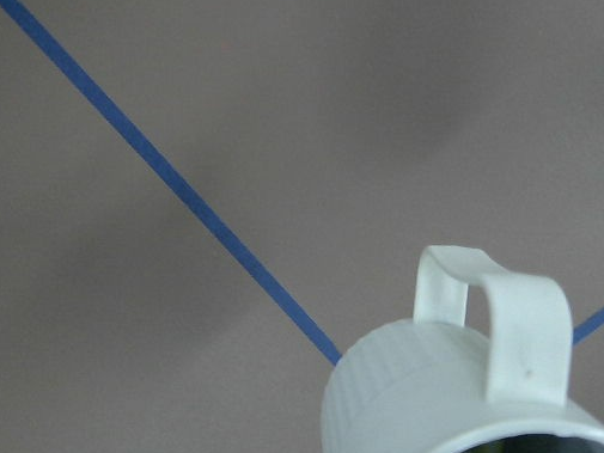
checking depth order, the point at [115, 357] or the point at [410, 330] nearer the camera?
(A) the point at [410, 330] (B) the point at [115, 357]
(A)

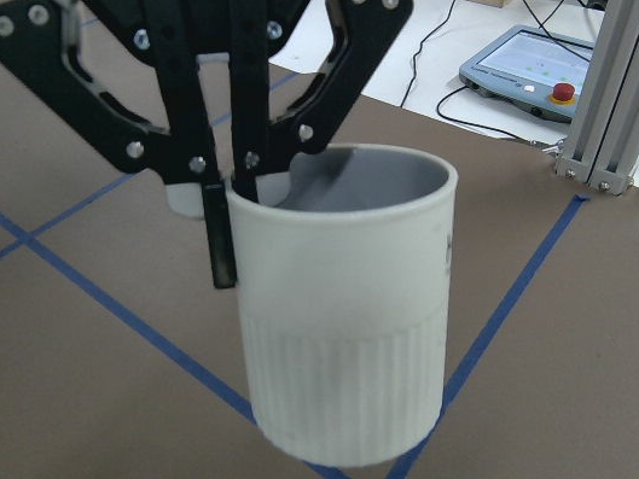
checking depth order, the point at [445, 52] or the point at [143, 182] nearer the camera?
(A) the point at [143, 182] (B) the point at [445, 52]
(A)

